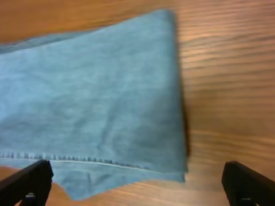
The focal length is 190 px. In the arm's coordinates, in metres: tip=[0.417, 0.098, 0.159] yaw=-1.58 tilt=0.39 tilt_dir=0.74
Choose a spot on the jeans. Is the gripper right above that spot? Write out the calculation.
Jeans: at (82, 97)
Where the gripper would land: (166, 116)
Error right in the image: about -0.123 m
Error up in the image: about 0.015 m
Image right, in the arm's axes = (cos(yaw), sin(yaw)) = (cos(-1.58), sin(-1.58)) = (-0.009, -1.000)
Image up, in the arm's axes = (-sin(yaw), cos(yaw)) = (1.000, -0.009)
Move = error right * image right + error up * image up = -0.123 * (-0.009, -1.000) + 0.015 * (1.000, -0.009) = (0.016, 0.123) m
New position = tip + move = (0.417, 0.098) + (0.016, 0.123) = (0.433, 0.221) m
Length of the move = sqrt(0.016^2 + 0.123^2) = 0.124 m
Lined up (within 0.02 m)? 0.124 >= 0.02, so no
